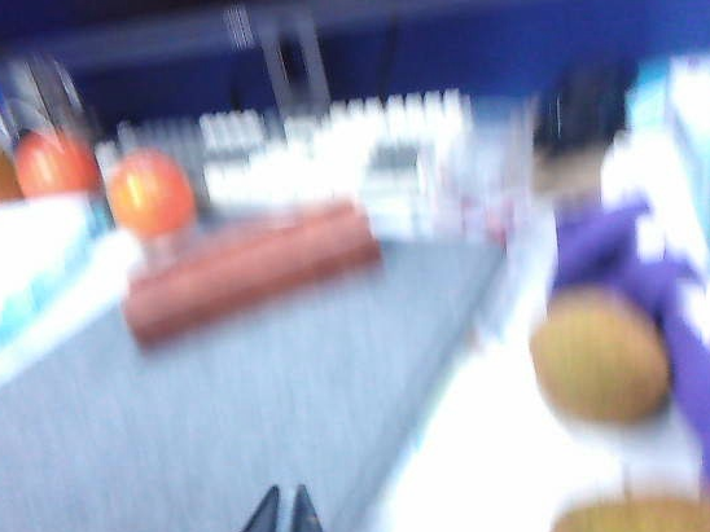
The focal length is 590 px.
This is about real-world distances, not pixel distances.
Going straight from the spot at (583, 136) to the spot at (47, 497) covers 17.3 inches.
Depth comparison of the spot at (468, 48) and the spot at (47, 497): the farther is the spot at (468, 48).
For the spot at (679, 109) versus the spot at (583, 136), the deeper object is the spot at (583, 136).
